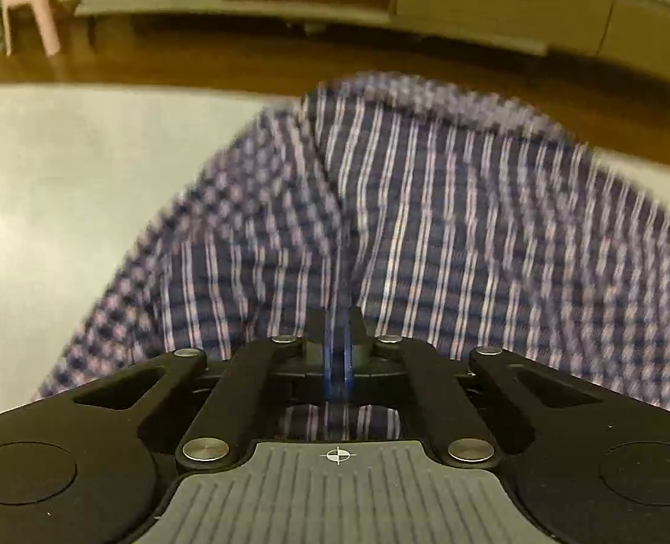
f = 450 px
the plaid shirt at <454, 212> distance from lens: 19 cm
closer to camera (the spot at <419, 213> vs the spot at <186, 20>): the spot at <419, 213>
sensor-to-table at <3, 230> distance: 22 cm
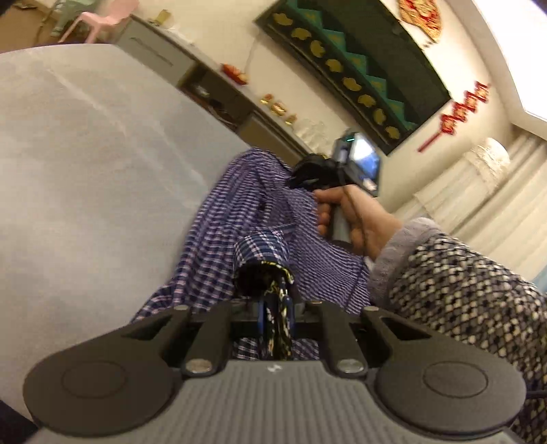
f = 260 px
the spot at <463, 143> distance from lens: 178 cm
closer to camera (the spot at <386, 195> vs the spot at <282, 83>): the spot at <282, 83>
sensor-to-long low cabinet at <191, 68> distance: 124 cm
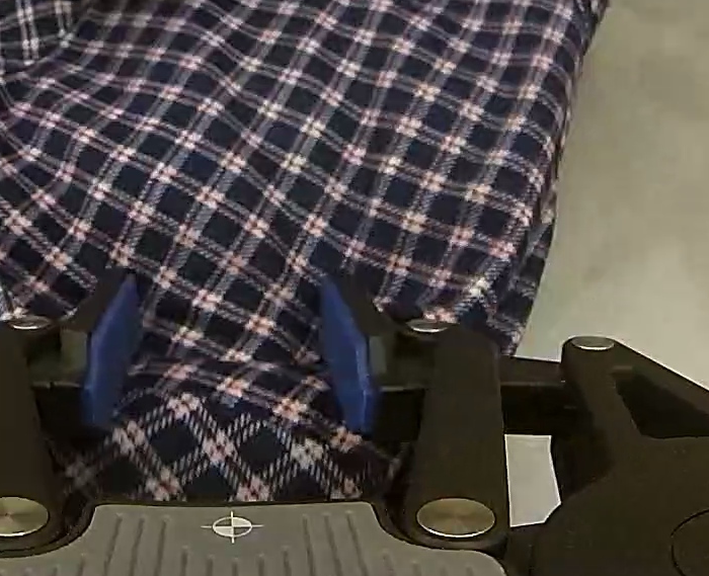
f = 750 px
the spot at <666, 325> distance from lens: 20 cm
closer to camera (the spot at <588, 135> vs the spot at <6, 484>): the spot at <6, 484>
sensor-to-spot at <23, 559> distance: 6 cm
